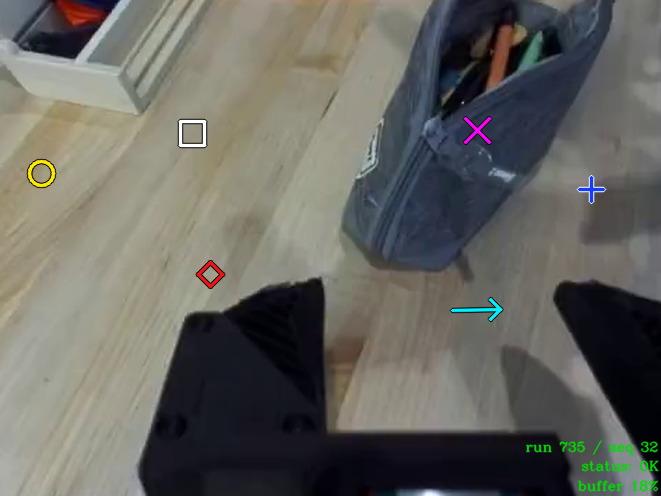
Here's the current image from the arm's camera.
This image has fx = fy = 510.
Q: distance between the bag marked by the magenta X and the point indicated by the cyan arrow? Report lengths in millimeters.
About 109mm.
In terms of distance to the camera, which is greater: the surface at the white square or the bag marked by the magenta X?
The surface at the white square.
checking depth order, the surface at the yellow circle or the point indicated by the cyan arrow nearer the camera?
The point indicated by the cyan arrow.
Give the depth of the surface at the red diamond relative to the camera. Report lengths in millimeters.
About 338mm.
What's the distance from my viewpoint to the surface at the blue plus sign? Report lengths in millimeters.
About 344mm.
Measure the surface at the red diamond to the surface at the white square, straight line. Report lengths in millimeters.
About 127mm.
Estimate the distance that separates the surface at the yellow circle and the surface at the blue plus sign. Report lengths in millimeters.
About 403mm.
